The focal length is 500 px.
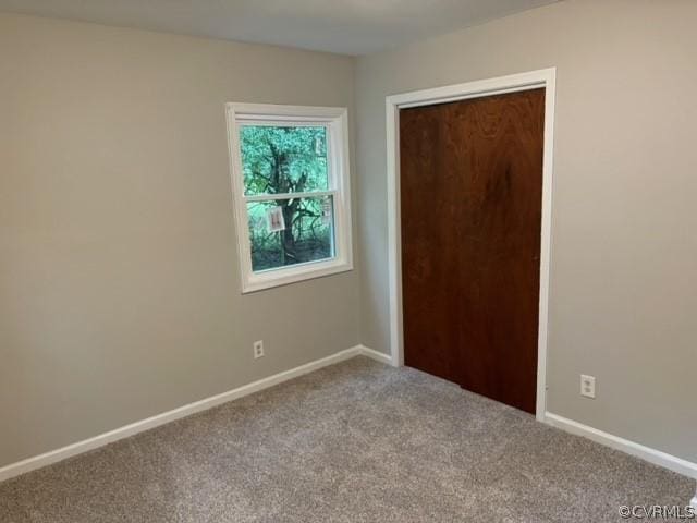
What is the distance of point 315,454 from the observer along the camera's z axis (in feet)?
8.52

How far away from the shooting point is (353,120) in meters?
3.58

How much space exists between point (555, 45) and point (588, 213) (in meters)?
0.84

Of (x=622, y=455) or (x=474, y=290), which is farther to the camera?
(x=474, y=290)

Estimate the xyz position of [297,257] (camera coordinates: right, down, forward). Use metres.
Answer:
(-0.36, -0.03, 3.56)

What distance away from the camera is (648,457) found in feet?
7.94

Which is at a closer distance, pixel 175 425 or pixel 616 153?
pixel 616 153

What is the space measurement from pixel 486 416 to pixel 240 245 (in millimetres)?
1816

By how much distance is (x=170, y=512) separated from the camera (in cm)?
220

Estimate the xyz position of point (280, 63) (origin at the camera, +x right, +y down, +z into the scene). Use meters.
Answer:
(-0.43, -1.25, 3.15)

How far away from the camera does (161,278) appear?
2.85 meters

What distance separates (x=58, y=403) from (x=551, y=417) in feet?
8.75

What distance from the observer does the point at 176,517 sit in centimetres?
217

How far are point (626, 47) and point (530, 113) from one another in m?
0.53

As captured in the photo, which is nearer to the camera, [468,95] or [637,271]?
[637,271]

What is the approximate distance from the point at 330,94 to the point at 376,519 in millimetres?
2615

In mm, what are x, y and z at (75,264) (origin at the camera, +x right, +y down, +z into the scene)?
(-1402, 14, 2557)

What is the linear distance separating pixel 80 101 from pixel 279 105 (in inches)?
45.4

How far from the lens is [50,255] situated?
2480mm

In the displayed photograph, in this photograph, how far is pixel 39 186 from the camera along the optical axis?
241cm

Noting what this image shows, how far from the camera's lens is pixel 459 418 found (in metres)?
2.91
